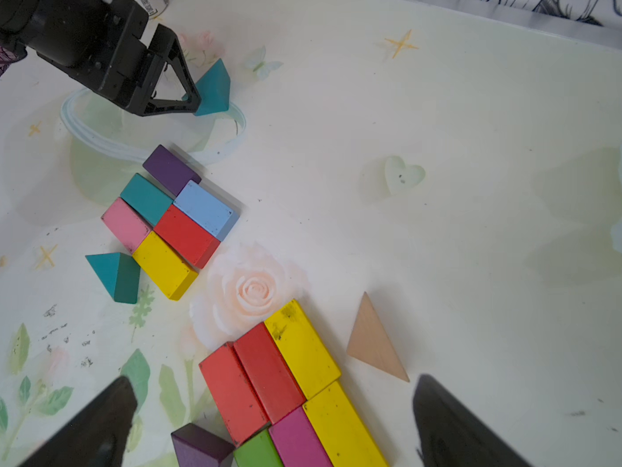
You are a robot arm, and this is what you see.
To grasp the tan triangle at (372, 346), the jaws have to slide right.
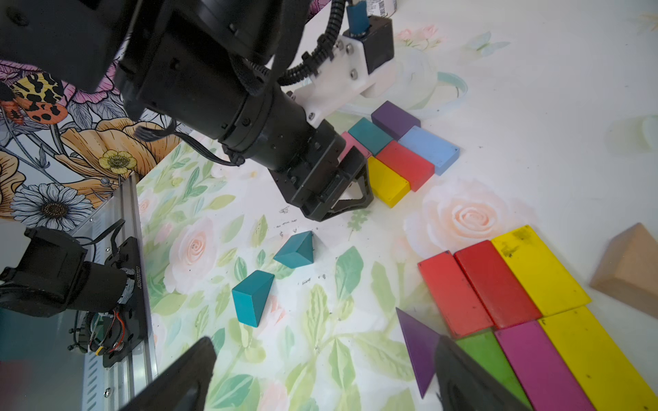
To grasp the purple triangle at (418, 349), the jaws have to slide right.
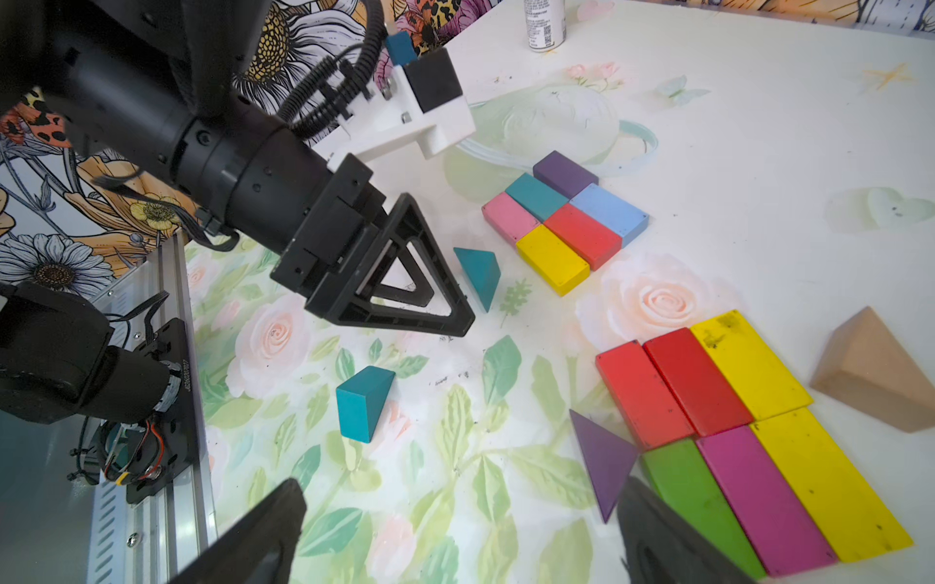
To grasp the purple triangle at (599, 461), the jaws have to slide right.
